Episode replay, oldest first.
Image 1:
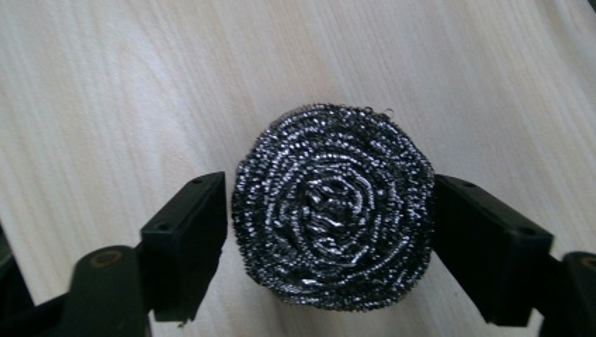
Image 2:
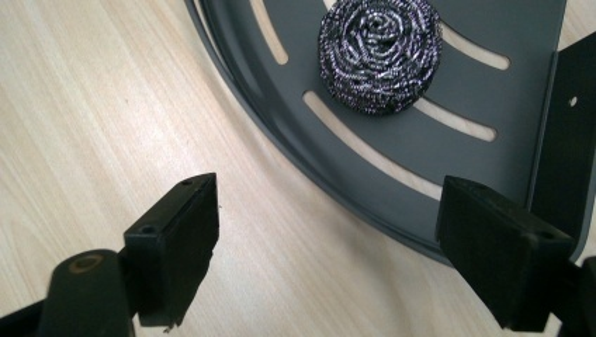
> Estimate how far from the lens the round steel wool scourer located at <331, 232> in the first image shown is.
8.8 centimeters
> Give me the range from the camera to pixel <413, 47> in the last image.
13.6 centimeters
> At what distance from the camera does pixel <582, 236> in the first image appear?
11.5 centimeters
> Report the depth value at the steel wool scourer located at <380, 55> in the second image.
13.6 centimeters
